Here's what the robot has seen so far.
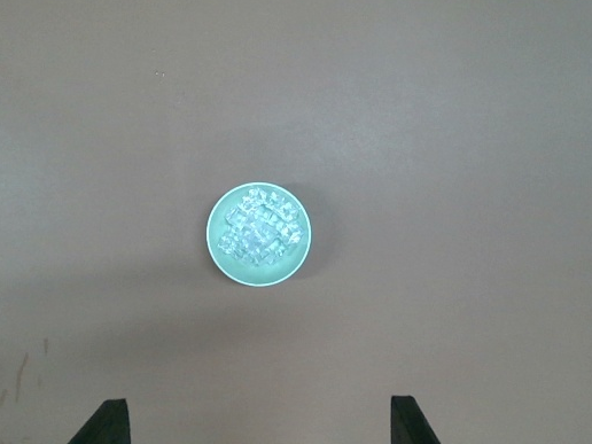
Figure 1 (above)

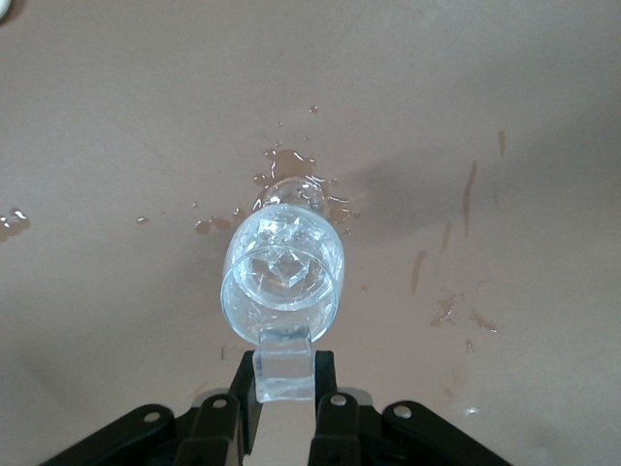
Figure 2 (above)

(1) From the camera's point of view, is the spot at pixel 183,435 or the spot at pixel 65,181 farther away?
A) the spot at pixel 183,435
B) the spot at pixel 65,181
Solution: B
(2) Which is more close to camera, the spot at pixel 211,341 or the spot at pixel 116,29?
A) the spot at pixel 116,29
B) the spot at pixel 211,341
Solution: A
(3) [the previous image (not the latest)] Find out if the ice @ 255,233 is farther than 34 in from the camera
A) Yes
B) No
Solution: B
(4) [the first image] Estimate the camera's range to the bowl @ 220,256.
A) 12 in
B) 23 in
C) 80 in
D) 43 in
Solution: B
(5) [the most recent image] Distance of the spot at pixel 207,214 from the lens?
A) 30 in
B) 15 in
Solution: B
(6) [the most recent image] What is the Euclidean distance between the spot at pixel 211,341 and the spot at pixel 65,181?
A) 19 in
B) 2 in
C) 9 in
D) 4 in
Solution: C
